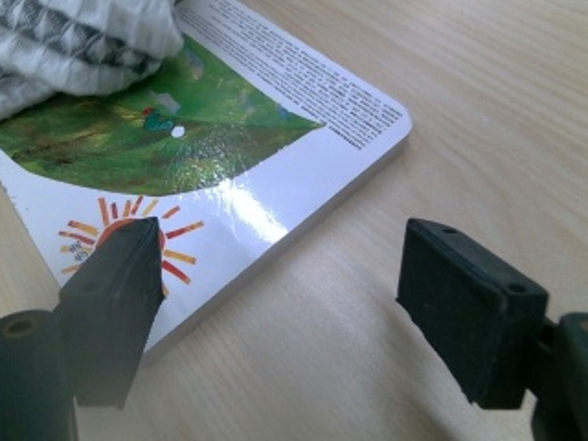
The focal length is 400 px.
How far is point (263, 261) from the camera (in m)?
0.124
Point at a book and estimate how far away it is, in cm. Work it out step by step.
Location: (225, 149)
Opposite edges: (46, 261), (303, 44)
Size in the image = sqrt((303 - 46)^2 + (261 - 44)^2) = 336 px
Physical size: about 12.6 cm
Depth = focal length * physical size / size in the image = 400 * 12.6 / 336 = 15.0 cm
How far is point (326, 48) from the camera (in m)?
0.176
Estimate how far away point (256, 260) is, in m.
0.120
